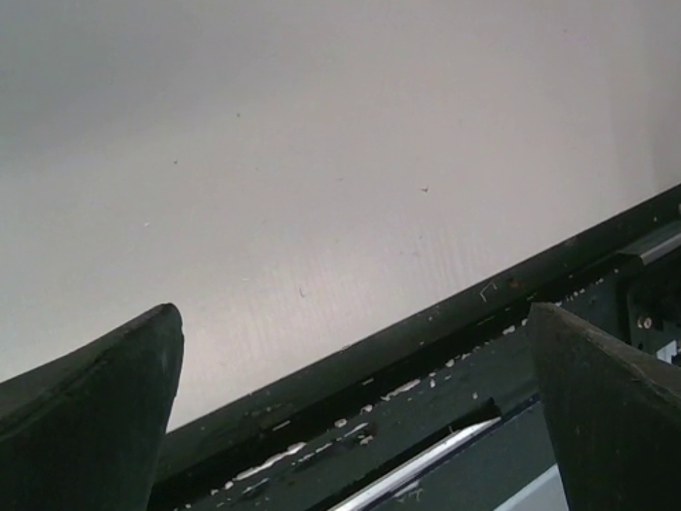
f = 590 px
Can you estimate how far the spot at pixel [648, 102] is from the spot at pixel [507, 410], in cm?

25.8 cm

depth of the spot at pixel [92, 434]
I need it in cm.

10.1 cm

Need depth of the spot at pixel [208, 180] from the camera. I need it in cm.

28.1 cm

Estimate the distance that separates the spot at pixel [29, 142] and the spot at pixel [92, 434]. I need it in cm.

18.2 cm

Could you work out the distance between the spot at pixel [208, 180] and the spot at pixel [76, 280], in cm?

7.3 cm

